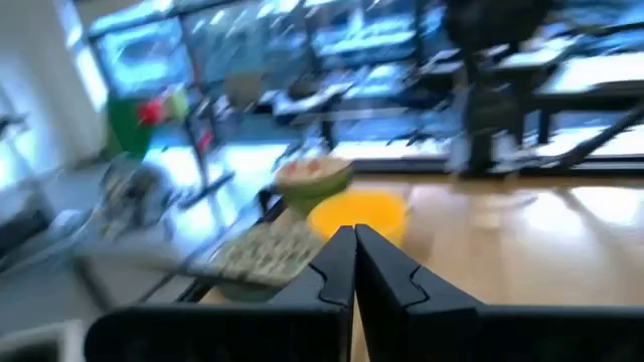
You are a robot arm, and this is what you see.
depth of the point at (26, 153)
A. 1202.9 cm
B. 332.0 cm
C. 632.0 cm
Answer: B
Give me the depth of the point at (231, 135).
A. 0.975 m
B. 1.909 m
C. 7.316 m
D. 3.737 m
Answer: D
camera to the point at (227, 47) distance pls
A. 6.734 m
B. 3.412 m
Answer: B
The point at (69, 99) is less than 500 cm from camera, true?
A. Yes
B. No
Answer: A
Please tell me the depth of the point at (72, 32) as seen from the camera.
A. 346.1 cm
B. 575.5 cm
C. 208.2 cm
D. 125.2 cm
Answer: A
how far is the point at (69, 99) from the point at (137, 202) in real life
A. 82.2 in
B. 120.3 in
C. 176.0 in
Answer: A
